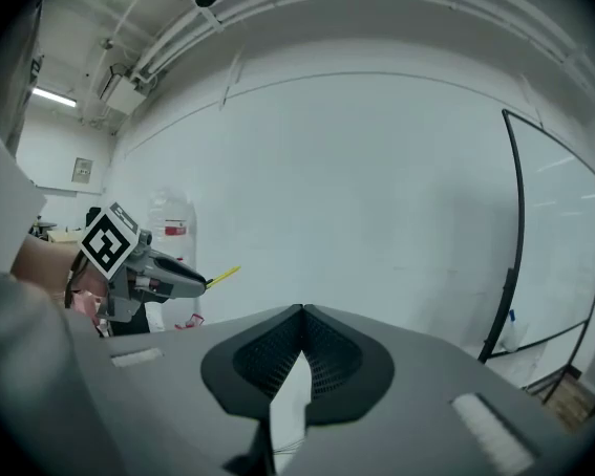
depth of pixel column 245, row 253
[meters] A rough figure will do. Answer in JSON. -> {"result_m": 0.88}
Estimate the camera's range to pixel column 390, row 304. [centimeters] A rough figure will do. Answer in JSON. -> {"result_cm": 63}
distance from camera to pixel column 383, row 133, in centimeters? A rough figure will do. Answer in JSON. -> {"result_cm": 60}
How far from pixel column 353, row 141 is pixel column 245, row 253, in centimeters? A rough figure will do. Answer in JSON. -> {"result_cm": 82}
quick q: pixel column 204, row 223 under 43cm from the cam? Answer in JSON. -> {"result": false}
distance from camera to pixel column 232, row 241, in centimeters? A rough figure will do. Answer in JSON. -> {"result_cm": 92}
